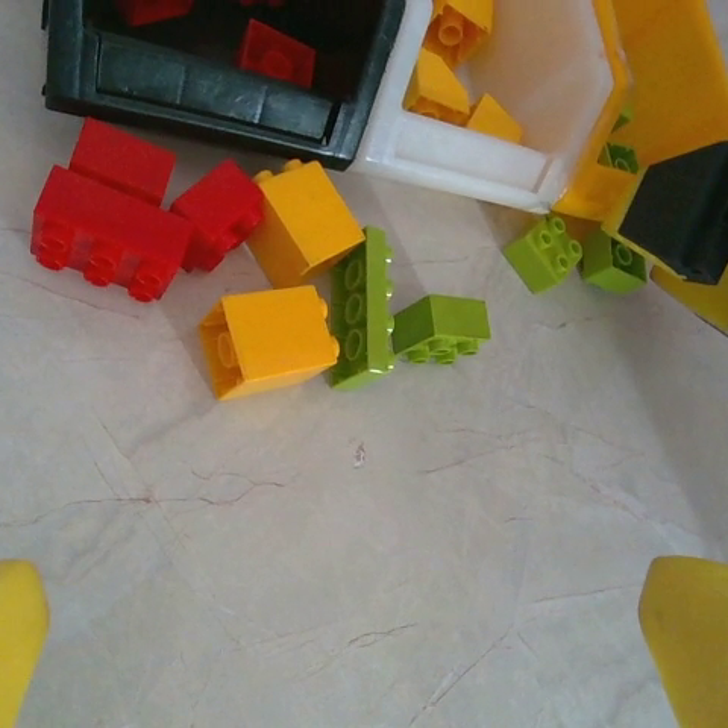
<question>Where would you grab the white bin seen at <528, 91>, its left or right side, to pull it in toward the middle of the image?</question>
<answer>left</answer>
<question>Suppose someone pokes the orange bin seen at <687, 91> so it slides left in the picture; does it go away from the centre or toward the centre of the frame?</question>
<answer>toward the centre</answer>
